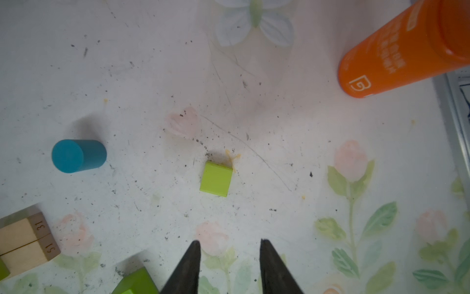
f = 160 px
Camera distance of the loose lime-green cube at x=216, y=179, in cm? About 17.5 cm
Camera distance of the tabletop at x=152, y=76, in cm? About 18.0 cm
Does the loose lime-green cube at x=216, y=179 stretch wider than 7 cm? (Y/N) N
